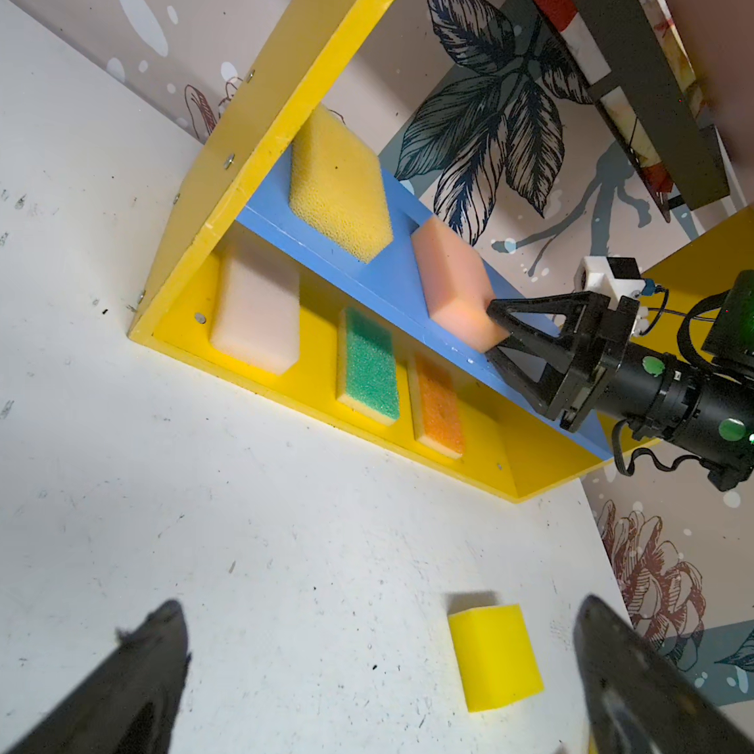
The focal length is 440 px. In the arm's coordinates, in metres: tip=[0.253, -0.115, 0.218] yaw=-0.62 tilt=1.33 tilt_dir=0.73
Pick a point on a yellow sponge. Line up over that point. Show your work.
Yellow sponge: pixel (501, 678)
Going straight down, the gripper lands at: (57, 737)
Gap right in the image ≈ 0.318 m
Gap up in the image ≈ 0.059 m
Image right, in the arm's axes = (cos(yaw), sin(yaw)) = (cos(-0.62), sin(-0.62)) = (0.814, -0.581)
Image up, in the arm's axes = (-sin(yaw), cos(yaw)) = (0.581, 0.814)
Move = gap right · image right + gap up · image up = 0.318 · (0.814, -0.581) + 0.059 · (0.581, 0.814) = (0.293, -0.137) m
Goal = tip + move = (0.253, -0.115) + (0.293, -0.137) = (0.546, -0.252) m
Length of the move = √(0.293² + (-0.137)²) = 0.323 m
Lined up already (within 0.02 m)? 0.323 ≥ 0.02, so no
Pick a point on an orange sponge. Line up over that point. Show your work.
Orange sponge: pixel (457, 288)
Going straight down, the gripper lands at: (57, 737)
Gap right in the image ≈ 0.118 m
Gap up in the image ≈ 0.251 m
Image right, in the arm's axes = (cos(yaw), sin(yaw)) = (cos(-0.62), sin(-0.62)) = (0.814, -0.581)
Image up, in the arm's axes = (-sin(yaw), cos(yaw)) = (0.581, 0.814)
Move = gap right · image right + gap up · image up = 0.118 · (0.814, -0.581) + 0.251 · (0.581, 0.814) = (0.242, 0.136) m
Goal = tip + move = (0.253, -0.115) + (0.242, 0.136) = (0.495, 0.021) m
Length of the move = √(0.242² + 0.136²) = 0.278 m
Lined up already (within 0.02 m)? 0.278 ≥ 0.02, so no
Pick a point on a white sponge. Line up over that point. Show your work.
White sponge: pixel (256, 313)
Going straight down, the gripper lands at: (57, 737)
Gap right in the image ≈ 0.020 m
Gap up in the image ≈ 0.261 m
Image right, in the arm's axes = (cos(yaw), sin(yaw)) = (cos(-0.62), sin(-0.62)) = (0.814, -0.581)
Image up, in the arm's axes = (-sin(yaw), cos(yaw)) = (0.581, 0.814)
Move = gap right · image right + gap up · image up = 0.020 · (0.814, -0.581) + 0.261 · (0.581, 0.814) = (0.168, 0.201) m
Goal = tip + move = (0.253, -0.115) + (0.168, 0.201) = (0.421, 0.086) m
Length of the move = √(0.168² + 0.201²) = 0.262 m
Lined up already (within 0.02 m)? 0.262 ≥ 0.02, so no
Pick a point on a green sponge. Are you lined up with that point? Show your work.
Green sponge: pixel (365, 349)
Going straight down, the gripper lands at: (57, 737)
Gap right in the image ≈ 0.146 m
Gap up in the image ≈ 0.315 m
Image right, in the arm's axes = (cos(yaw), sin(yaw)) = (cos(-0.62), sin(-0.62)) = (0.814, -0.581)
Image up, in the arm's axes = (-sin(yaw), cos(yaw)) = (0.581, 0.814)
Move = gap right · image right + gap up · image up = 0.146 · (0.814, -0.581) + 0.315 · (0.581, 0.814) = (0.302, 0.172) m
Goal = tip + move = (0.253, -0.115) + (0.302, 0.172) = (0.555, 0.057) m
Length of the move = √(0.302² + 0.172²) = 0.348 m
Lined up (within 0.02 m)? 0.348 ≥ 0.02, so no
